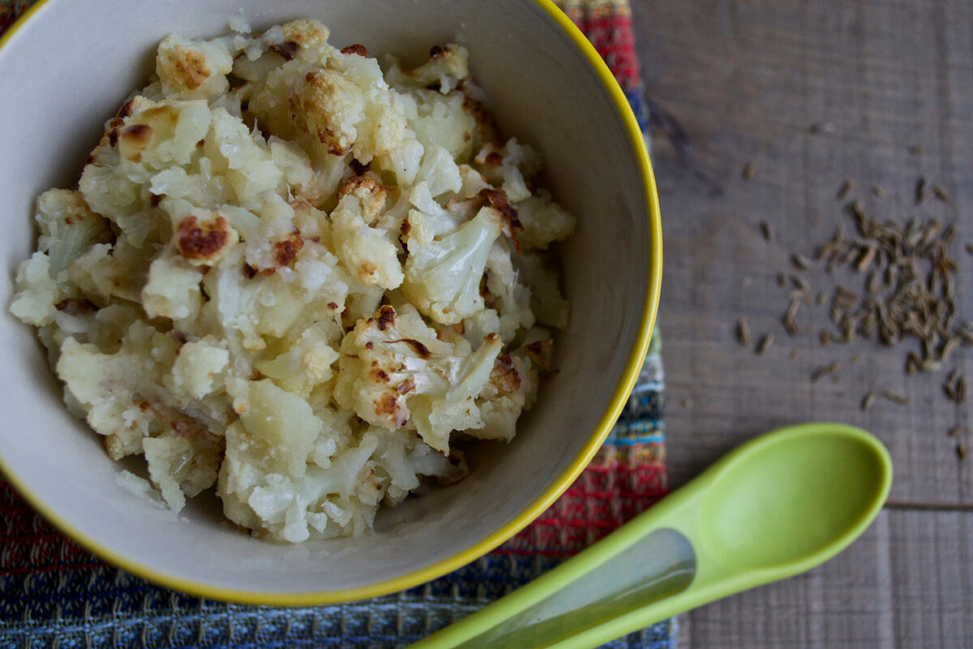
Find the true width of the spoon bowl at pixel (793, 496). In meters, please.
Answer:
0.03 meters
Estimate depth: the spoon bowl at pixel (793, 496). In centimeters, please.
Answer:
22 centimeters
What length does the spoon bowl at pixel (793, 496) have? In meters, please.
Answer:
0.04 meters
